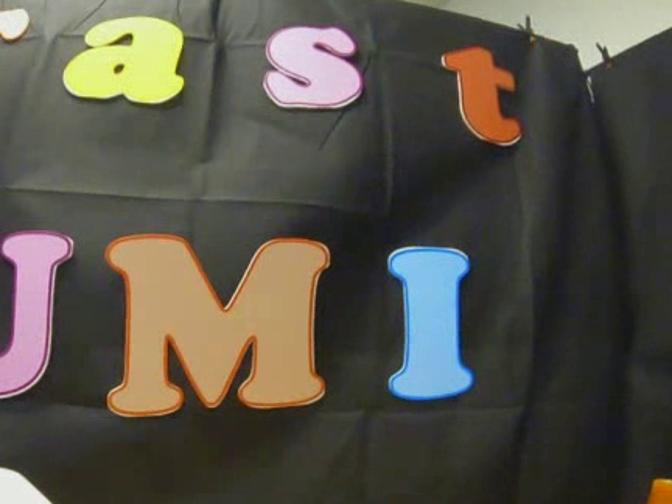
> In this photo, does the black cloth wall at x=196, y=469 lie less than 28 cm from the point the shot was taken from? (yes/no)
no
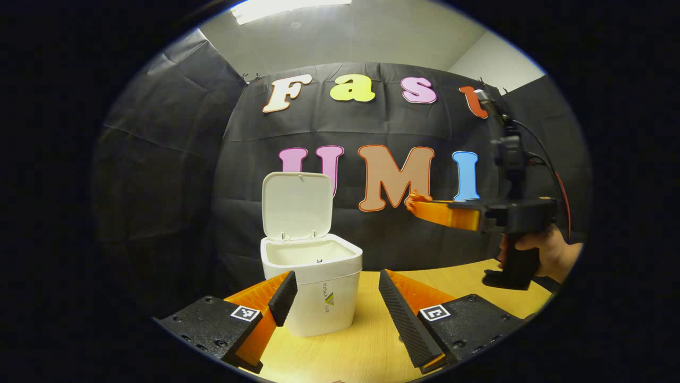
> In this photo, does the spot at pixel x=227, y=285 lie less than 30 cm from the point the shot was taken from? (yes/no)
no
